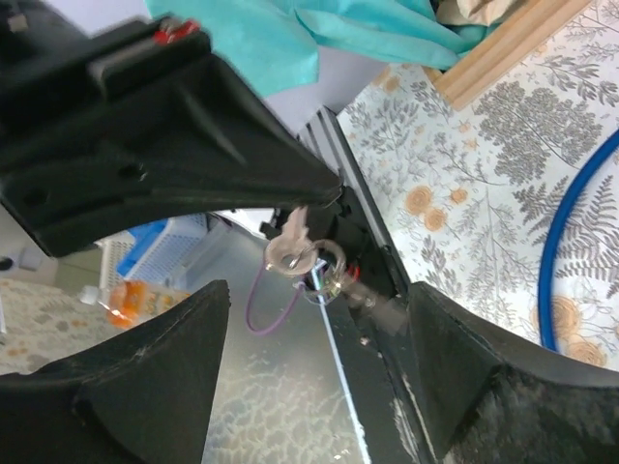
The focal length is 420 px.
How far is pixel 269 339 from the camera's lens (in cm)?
64.5

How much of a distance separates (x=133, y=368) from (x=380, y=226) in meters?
0.507

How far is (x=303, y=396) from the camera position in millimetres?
553

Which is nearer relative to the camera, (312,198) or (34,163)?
(34,163)

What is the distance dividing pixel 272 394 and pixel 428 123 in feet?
1.436

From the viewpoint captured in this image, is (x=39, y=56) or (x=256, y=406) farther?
(x=256, y=406)

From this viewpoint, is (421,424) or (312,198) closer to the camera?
(312,198)

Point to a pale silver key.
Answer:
(292, 243)

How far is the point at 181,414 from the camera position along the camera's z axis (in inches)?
3.79

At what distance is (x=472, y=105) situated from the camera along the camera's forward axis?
0.518m

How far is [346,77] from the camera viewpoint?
0.720m

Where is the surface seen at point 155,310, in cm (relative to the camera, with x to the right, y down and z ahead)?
(-27.5, 14.1, 75.2)

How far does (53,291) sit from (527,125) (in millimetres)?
2401

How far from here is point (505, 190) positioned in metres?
0.447

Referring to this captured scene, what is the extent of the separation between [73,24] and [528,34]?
0.465 m

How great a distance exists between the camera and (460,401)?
0.090m

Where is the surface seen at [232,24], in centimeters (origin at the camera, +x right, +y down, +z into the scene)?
(-7.5, -20.4, 41.3)

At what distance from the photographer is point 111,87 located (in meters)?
0.156
